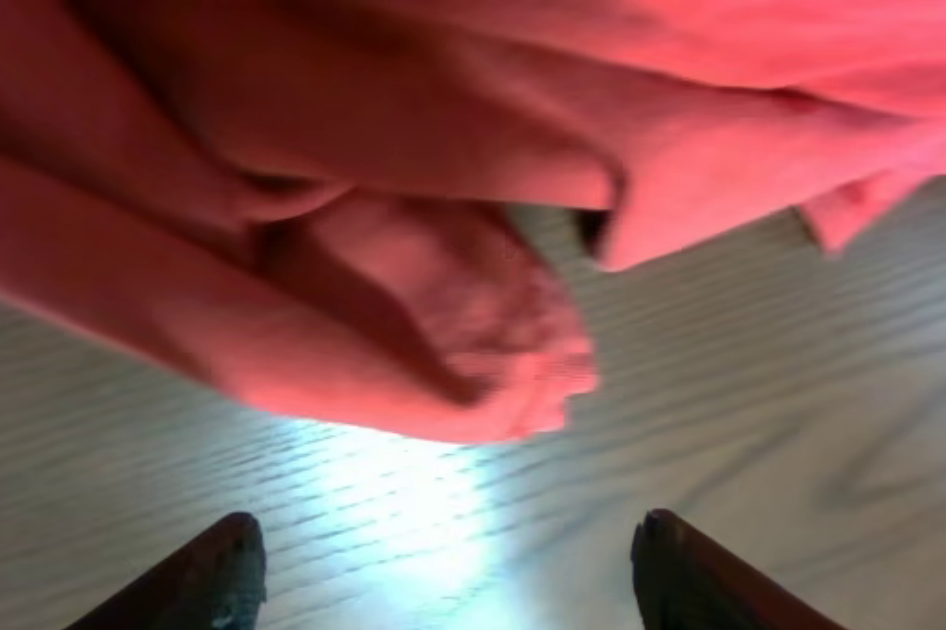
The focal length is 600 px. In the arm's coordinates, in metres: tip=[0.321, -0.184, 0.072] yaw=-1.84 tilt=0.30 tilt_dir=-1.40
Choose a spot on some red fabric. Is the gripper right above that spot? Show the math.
Red fabric: at (199, 171)
Where the gripper would land: (403, 441)
Gap right in the image ≈ -0.035 m
Gap up in the image ≈ 0.055 m
Image right, in the arm's axes = (cos(yaw), sin(yaw)) = (cos(-1.84), sin(-1.84)) = (-0.266, -0.964)
Image up, in the arm's axes = (-sin(yaw), cos(yaw)) = (0.964, -0.266)
Move = gap right × image right + gap up × image up = -0.035 × (-0.266, -0.964) + 0.055 × (0.964, -0.266) = (0.062, 0.019) m
New position = tip + move = (0.321, -0.184) + (0.062, 0.019) = (0.383, -0.165) m
Length of the move = √(0.062² + 0.019²) = 0.065 m
Lined up (within 0.02 m)? 0.065 ≥ 0.02, so no
